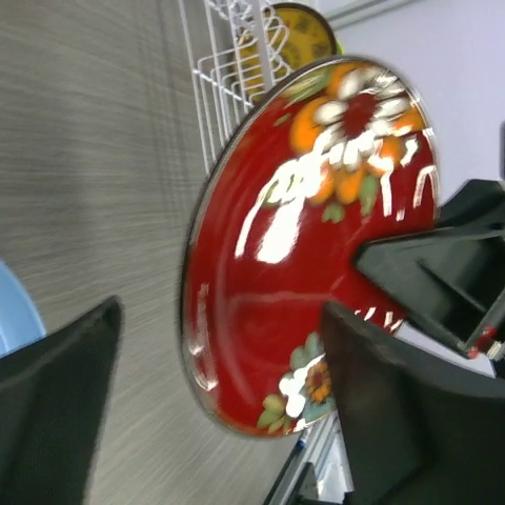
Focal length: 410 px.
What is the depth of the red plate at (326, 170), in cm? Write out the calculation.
Actual size ≈ 14.7 cm
Opposite edges: (246, 432), (365, 59)
Size in the image = √((365 - 246)² + (432 - 59)²) = 392 px
Distance from the camera = focal length × actual size / size in the image = 410 × 14.7 / 392 = 15.4 cm
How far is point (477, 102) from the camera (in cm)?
68.2
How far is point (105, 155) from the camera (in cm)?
33.7
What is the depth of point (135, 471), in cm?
31.9
